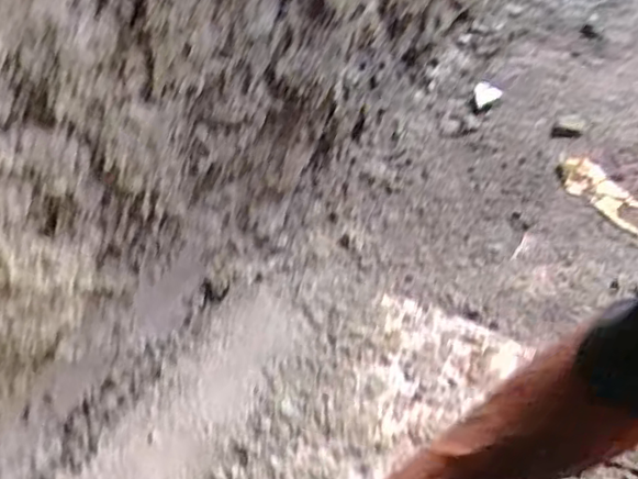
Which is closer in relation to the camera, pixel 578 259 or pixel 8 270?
pixel 8 270

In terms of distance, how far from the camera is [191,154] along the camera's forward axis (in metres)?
0.810

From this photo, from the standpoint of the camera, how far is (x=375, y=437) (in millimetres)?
855

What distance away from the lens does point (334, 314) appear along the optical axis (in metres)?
0.977

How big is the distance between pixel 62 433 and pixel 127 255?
0.223 metres

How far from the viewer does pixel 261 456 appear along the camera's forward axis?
2.766ft

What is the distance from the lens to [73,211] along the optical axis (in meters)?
0.674

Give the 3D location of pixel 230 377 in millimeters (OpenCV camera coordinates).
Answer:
(-113, 174, 927)

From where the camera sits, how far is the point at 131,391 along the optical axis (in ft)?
3.009

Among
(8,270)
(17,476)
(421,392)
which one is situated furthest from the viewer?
(421,392)

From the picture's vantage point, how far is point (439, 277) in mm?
1037

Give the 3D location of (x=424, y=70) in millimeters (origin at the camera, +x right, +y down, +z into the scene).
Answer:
(188, -301, 1309)

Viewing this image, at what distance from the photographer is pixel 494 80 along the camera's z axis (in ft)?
4.376

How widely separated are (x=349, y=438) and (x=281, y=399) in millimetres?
98

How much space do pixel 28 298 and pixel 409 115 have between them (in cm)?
77.6

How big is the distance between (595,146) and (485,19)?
357 millimetres

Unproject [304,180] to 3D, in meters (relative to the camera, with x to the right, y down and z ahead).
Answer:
(-0.022, -0.089, 1.106)

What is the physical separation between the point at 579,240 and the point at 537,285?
114mm

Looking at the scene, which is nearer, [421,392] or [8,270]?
[8,270]

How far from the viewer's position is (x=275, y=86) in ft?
2.911

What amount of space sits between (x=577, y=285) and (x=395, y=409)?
334 millimetres

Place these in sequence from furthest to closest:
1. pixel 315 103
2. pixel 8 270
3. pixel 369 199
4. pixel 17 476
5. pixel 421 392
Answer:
pixel 369 199, pixel 315 103, pixel 421 392, pixel 17 476, pixel 8 270

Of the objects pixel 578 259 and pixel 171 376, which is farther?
pixel 578 259
